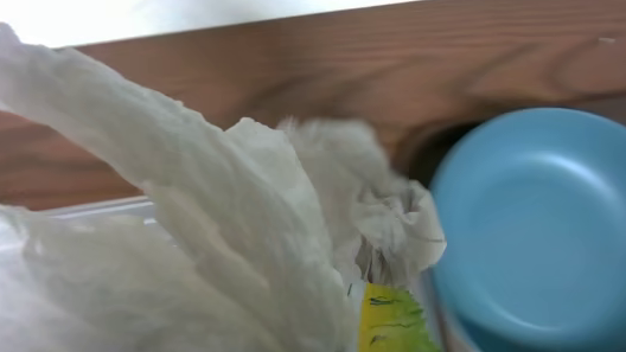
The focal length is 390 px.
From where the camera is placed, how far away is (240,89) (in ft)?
1.15

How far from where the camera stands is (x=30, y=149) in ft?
1.11

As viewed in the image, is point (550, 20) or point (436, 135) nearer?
point (436, 135)

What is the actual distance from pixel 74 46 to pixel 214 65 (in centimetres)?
13.5

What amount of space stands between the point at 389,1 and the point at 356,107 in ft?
0.38

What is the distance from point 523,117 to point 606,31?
0.18 metres

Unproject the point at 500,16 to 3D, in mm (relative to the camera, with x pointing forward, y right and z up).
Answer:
(362, 183, 156)

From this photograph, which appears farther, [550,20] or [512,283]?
[550,20]

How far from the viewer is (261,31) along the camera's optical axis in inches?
14.43

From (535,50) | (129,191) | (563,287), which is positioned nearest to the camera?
(563,287)

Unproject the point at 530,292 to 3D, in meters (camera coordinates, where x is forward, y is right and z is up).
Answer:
(0.284, 0.167, -0.089)

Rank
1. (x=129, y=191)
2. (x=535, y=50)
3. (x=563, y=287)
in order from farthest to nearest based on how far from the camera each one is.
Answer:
(x=535, y=50)
(x=129, y=191)
(x=563, y=287)

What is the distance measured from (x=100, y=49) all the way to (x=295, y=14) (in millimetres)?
185

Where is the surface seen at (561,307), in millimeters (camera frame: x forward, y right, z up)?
(279, 189, -100)

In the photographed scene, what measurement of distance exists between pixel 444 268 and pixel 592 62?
25.0 cm

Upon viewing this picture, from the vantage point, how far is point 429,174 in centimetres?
31.8

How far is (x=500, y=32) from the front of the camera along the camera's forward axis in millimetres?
357

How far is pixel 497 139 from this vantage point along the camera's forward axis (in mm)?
286

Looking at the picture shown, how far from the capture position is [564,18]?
0.36m

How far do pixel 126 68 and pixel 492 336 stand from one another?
0.38 m

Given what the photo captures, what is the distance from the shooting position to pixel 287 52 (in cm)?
35.8

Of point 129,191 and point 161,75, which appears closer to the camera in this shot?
point 129,191

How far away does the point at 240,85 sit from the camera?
0.35 meters
